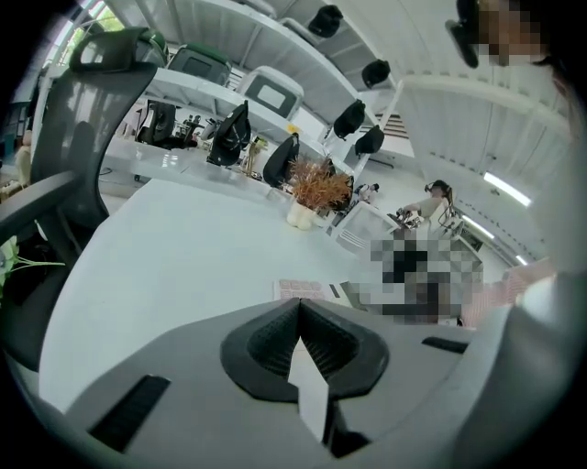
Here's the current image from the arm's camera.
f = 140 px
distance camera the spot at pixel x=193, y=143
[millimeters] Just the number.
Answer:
1139
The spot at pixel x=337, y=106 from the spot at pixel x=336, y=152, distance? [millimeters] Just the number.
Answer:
418
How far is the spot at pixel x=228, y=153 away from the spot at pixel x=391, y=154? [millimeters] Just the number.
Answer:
4333
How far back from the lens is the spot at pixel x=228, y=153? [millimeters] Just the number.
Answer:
482
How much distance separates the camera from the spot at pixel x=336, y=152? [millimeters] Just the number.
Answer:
1158
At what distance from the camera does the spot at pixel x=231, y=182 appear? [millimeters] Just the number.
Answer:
716
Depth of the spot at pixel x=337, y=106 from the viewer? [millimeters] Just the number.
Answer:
788
